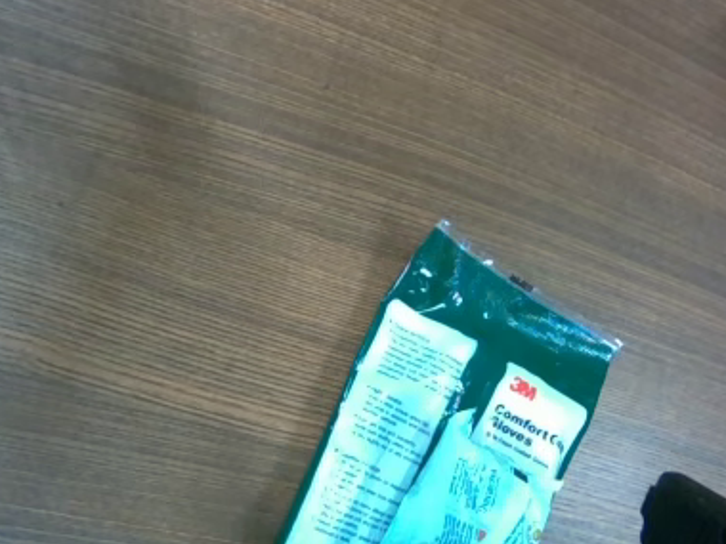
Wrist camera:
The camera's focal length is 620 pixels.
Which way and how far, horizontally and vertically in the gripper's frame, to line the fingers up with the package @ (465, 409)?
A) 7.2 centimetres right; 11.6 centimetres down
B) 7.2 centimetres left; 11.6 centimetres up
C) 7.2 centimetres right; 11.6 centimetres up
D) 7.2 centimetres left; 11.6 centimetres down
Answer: A
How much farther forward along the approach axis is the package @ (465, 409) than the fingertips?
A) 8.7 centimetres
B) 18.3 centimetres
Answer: B
